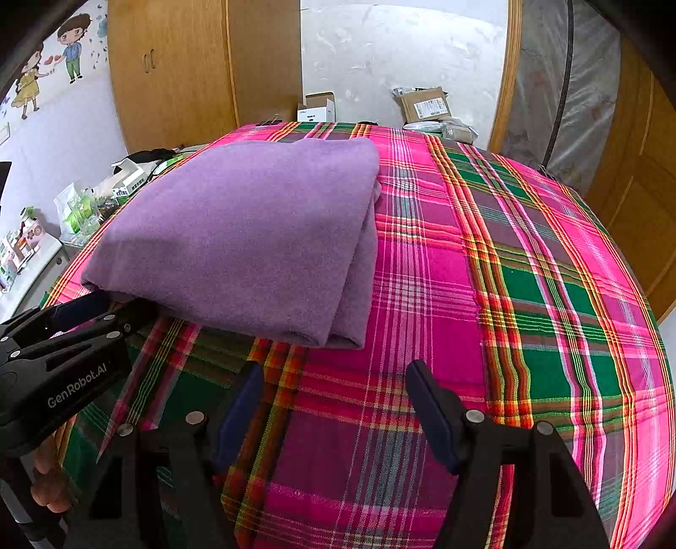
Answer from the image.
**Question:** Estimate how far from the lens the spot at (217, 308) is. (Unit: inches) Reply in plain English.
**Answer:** From the viewpoint of this photo, the spot at (217, 308) is 4.6in away.

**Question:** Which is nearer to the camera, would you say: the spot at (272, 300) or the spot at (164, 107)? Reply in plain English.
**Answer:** Of the spot at (272, 300) and the spot at (164, 107), the lower depth value goes to the spot at (272, 300).

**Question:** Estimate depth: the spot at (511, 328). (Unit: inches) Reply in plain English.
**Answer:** The camera sees the spot at (511, 328) at a depth of 5.3in.

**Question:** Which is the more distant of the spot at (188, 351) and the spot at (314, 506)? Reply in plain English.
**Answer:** Of the spot at (188, 351) and the spot at (314, 506), the more distant from the viewpoint is the spot at (188, 351).

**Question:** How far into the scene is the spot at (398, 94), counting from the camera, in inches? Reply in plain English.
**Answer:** From where the picture was taken, the spot at (398, 94) is about 34.5in away.

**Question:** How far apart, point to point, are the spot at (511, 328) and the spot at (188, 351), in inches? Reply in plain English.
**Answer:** The spot at (511, 328) and the spot at (188, 351) sit about 7.6in from each other.

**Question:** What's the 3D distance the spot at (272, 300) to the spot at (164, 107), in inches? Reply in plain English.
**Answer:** Between the spot at (272, 300) and the spot at (164, 107), the distance is 45.8in.

